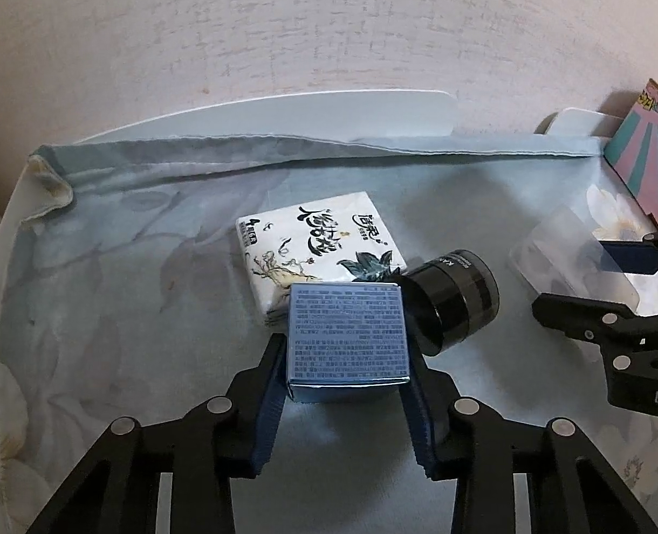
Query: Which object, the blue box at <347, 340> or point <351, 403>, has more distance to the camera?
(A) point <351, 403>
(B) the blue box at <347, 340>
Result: (A)
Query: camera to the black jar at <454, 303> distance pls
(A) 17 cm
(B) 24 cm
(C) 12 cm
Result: (C)
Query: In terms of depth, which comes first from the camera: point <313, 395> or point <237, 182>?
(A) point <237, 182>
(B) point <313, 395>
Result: (B)
